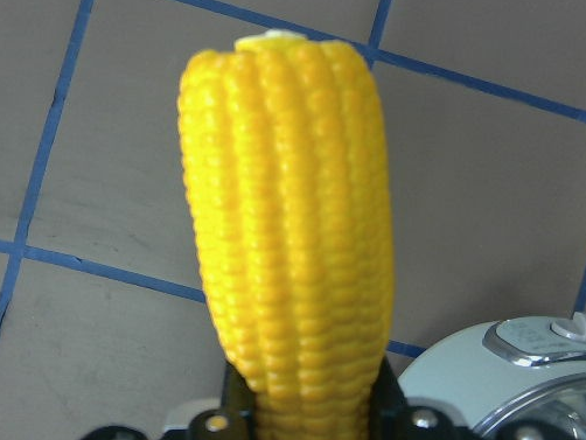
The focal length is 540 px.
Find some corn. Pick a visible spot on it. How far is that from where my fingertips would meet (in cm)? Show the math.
Where the fingertips would meet: pixel (302, 375), depth ~ 16.0 cm
Corn: pixel (283, 135), depth ~ 11.4 cm
Ahead = object depth - fingertip depth = 11.4 - 16.0 = -4.6 cm
Right of the fingertips ~ -0.8 cm
Down from the fingertips ~ -6.8 cm
Total distance = sqrt(ahead**2 + right**2 + down**2) = sqrt((-4.6)**2 + (-0.8)**2 + (-6.8)**2) = 8.2 cm
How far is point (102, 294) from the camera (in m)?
0.451
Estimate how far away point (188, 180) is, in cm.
12.6
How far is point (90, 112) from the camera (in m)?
0.447
